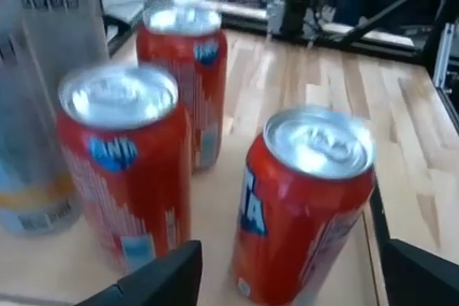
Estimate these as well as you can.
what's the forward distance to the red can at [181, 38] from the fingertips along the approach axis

about 149 millimetres

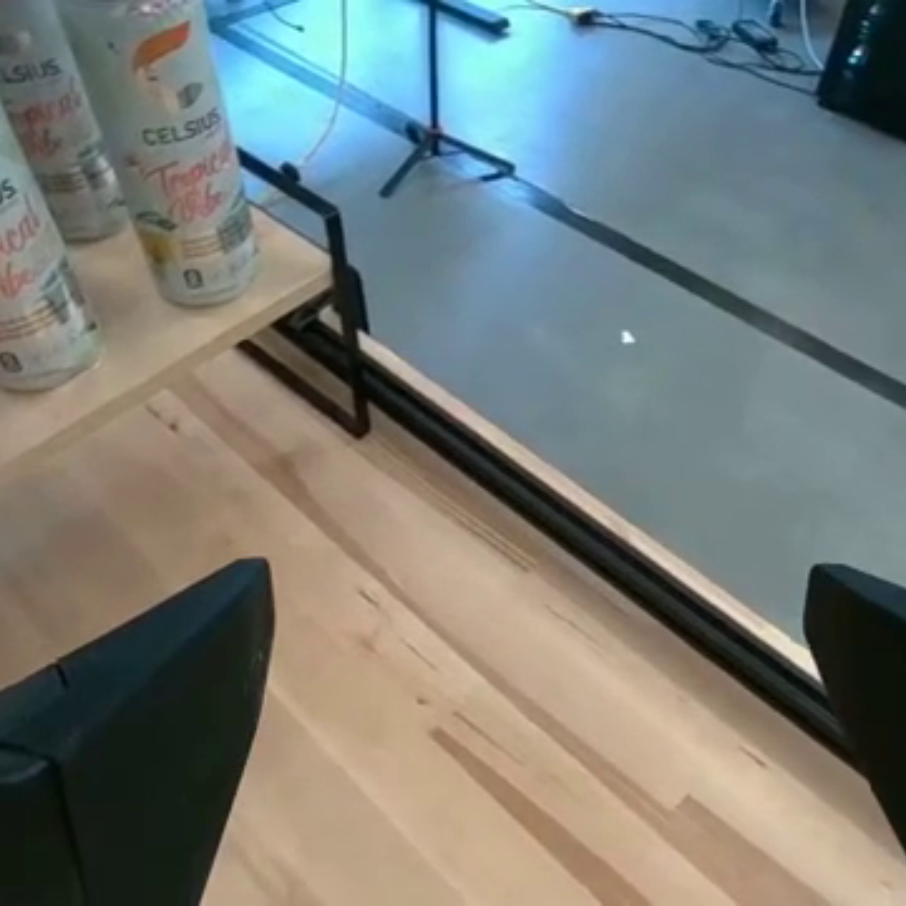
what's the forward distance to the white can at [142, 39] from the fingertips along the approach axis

about 270 millimetres

